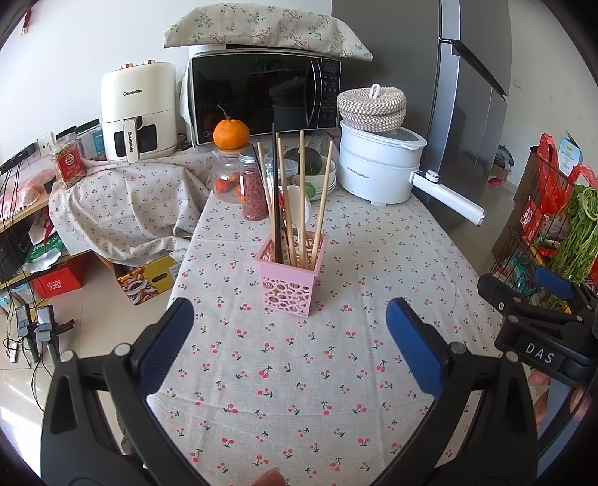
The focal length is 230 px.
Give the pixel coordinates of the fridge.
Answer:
[471,111]

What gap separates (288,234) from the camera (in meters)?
0.300

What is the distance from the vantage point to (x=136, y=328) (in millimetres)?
571

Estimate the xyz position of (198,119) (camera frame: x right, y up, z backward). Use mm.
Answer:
(-228, 291, -497)

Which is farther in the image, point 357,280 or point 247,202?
point 247,202

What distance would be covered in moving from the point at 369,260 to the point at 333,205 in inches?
7.41

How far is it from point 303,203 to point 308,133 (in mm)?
526

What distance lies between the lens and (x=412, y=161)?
0.468 metres

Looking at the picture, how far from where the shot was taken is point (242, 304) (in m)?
0.331

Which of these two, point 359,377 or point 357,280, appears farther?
point 357,280

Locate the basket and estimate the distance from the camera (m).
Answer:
[371,106], 0.402 m

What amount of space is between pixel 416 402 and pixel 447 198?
1.393 feet

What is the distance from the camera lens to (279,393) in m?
0.225

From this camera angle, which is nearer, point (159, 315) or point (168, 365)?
point (168, 365)

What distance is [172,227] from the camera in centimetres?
64.5

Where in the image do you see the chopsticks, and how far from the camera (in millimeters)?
(302, 212), 296 millimeters

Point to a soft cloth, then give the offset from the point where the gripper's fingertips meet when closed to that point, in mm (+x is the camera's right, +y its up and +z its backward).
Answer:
(299, 374), offset (13, -137, -116)

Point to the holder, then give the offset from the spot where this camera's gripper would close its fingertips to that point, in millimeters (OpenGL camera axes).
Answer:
[290,276], offset (3, -14, -137)

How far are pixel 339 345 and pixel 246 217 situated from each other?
1.059 ft

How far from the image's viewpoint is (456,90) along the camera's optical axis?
1.358 feet

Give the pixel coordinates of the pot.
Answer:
(378, 164)

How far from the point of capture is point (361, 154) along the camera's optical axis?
49.3 centimetres

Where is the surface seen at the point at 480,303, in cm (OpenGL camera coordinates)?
(35.9, -12.9, -30.5)
